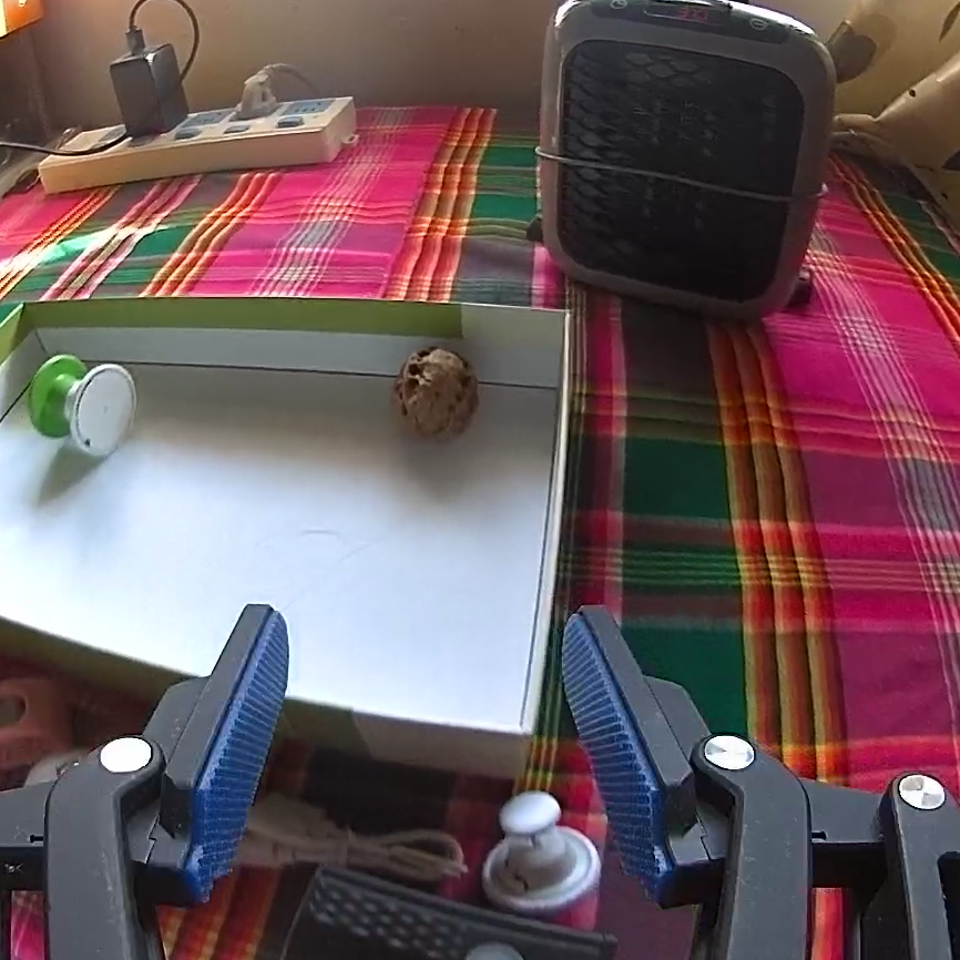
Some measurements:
In camera coordinates, the brown pitted walnut seen at 433,389 has a depth of 219 millimetres.
From the image, the width of the brown pitted walnut seen at 433,389 is estimated at 28 millimetres.
